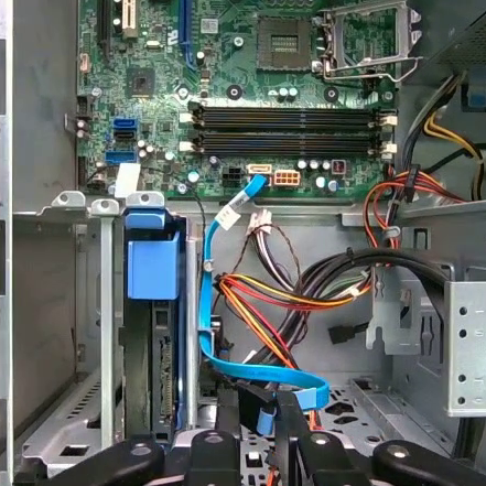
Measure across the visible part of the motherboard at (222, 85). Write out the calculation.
Physical size ≈ 24.2 cm
Edge pixels: (78, 85), (395, 85)
Apparent size = 395 - 78 = 317 px
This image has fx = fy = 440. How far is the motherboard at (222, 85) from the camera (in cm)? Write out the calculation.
Distance = focal length · physical size / apparent size = 440 · 24.2 / 317 = 33.6 cm
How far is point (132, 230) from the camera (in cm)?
19.6
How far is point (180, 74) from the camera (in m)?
0.331
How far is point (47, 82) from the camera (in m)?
0.281
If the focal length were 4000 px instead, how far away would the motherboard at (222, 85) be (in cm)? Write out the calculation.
Distance = focal length · physical size / apparent size = 4000 · 24.2 / 317 = 305.4 cm
